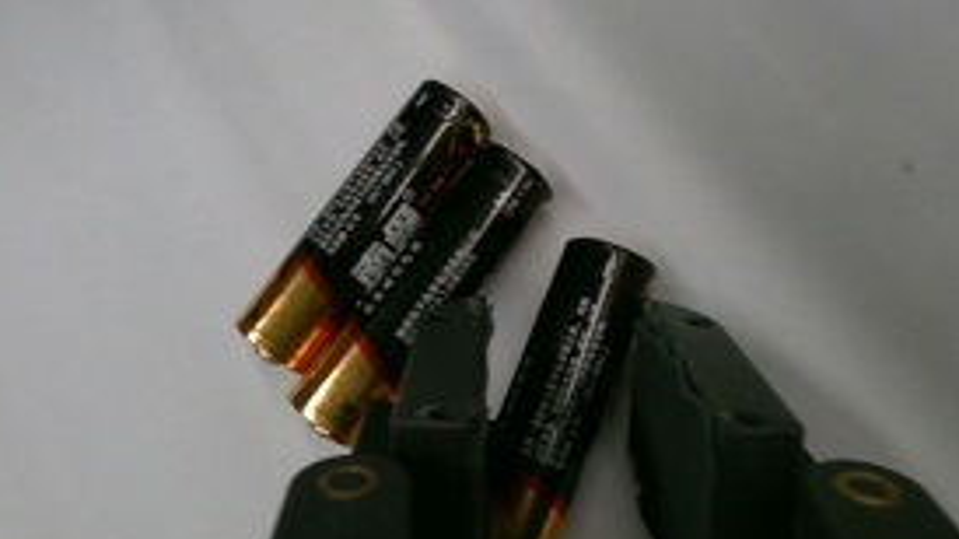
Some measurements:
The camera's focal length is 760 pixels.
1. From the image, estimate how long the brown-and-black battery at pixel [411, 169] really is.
Approx. 4.9 cm.
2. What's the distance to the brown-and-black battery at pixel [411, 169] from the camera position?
Approx. 11.2 cm.
